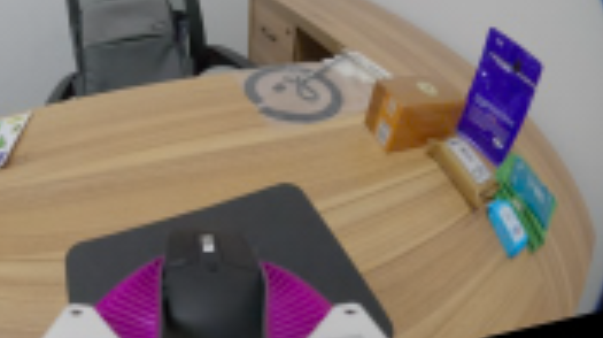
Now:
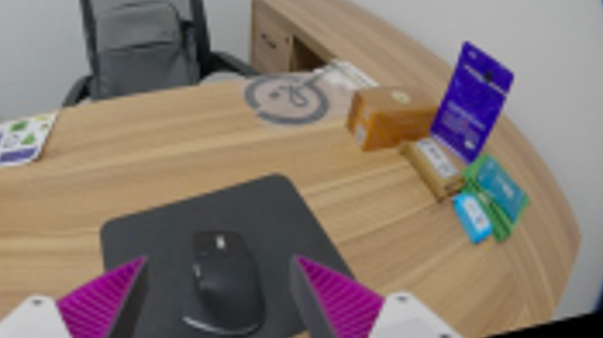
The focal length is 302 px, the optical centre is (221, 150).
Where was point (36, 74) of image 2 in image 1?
[26, 74]
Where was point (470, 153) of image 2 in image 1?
[498, 153]
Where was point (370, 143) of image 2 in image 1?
[395, 142]
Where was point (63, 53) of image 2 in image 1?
[54, 52]
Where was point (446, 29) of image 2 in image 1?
[458, 21]
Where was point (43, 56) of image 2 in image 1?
[32, 56]
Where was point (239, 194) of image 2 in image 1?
[240, 211]
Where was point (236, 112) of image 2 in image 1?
[234, 107]
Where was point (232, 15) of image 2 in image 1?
[229, 9]
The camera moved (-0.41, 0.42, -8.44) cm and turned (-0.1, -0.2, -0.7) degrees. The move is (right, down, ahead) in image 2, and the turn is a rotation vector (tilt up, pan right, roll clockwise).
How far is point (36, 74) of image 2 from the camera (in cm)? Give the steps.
Same point in image 1: (26, 74)
Lens distortion: too large to triangulate
Depth: about 150.4 cm
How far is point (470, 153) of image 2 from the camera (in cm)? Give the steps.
Same point in image 1: (498, 153)
Lens distortion: too large to triangulate
Depth: about 41.0 cm
